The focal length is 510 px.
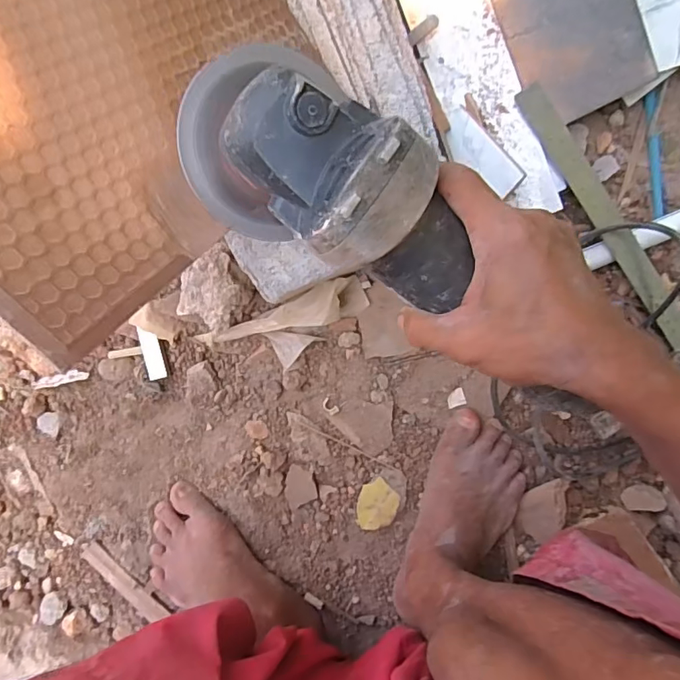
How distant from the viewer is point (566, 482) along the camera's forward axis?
473 mm

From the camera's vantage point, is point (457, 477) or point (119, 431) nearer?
point (457, 477)

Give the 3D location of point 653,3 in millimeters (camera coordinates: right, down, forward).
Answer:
(264, -280, 435)

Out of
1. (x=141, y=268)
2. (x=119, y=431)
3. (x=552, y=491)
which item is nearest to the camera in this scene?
(x=141, y=268)

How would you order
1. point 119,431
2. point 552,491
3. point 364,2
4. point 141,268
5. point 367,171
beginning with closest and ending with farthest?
point 367,171
point 141,268
point 364,2
point 552,491
point 119,431

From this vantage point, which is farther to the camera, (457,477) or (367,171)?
(457,477)

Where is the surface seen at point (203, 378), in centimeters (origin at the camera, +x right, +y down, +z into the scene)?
(-13.6, 4.2, 51.3)

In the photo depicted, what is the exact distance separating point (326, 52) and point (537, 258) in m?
0.271

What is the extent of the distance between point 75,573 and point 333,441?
0.306 metres

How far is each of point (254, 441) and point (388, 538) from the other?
6.84 inches

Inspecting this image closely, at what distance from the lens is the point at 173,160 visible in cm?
28.2

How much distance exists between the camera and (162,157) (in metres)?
0.278

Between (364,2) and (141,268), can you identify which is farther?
(364,2)

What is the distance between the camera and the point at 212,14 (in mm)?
326

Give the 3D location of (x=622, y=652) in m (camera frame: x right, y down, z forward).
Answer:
(0.111, 0.123, 0.186)

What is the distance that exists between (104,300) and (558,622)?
0.858 ft

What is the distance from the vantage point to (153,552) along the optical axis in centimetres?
53.0

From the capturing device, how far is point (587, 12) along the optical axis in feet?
1.385

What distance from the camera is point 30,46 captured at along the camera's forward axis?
245 millimetres

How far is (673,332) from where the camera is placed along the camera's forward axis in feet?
1.514

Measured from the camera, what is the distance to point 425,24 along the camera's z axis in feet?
1.490

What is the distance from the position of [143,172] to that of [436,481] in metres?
0.367

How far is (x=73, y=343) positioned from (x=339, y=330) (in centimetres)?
30.8
